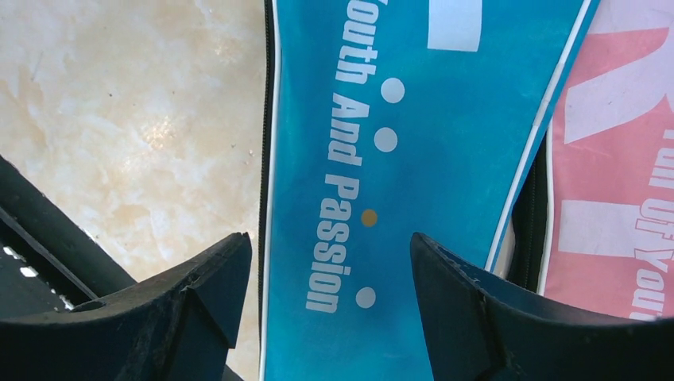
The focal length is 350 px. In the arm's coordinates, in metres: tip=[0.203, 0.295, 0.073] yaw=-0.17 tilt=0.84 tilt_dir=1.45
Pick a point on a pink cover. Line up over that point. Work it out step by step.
Pink cover: pixel (611, 253)
Where the gripper would land: (331, 232)
Error right in the picture ≈ 0.147 m
Error up in the picture ≈ -0.010 m
Picture right, in the arm's axes = (cos(yaw), sin(yaw)) = (cos(-0.17), sin(-0.17)) = (0.986, -0.169)
Picture up, in the arm's axes = (-sin(yaw), cos(yaw)) = (0.169, 0.986)
Move = error right · picture right + error up · picture up = 0.147 · (0.986, -0.169) + (-0.010) · (0.169, 0.986) = (0.143, -0.035) m
New position = tip + move = (0.203, 0.295) + (0.143, -0.035) = (0.346, 0.260) m
Length of the move = √(0.143² + (-0.035)²) = 0.147 m
Lined up to begin with (within 0.02 m)? 0.147 ≥ 0.02, so no
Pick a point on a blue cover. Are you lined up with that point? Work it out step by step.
Blue cover: pixel (420, 82)
Where the gripper would land: (331, 232)
Error right in the picture ≈ 0.043 m
Error up in the picture ≈ 0.074 m
Picture right, in the arm's axes = (cos(yaw), sin(yaw)) = (cos(-0.17), sin(-0.17)) = (0.986, -0.169)
Picture up, in the arm's axes = (-sin(yaw), cos(yaw)) = (0.169, 0.986)
Move = error right · picture right + error up · picture up = 0.043 · (0.986, -0.169) + 0.074 · (0.169, 0.986) = (0.055, 0.066) m
New position = tip + move = (0.203, 0.295) + (0.055, 0.066) = (0.258, 0.361) m
Length of the move = √(0.055² + 0.066²) = 0.086 m
Lined up (within 0.02 m)? 0.086 ≥ 0.02, so no
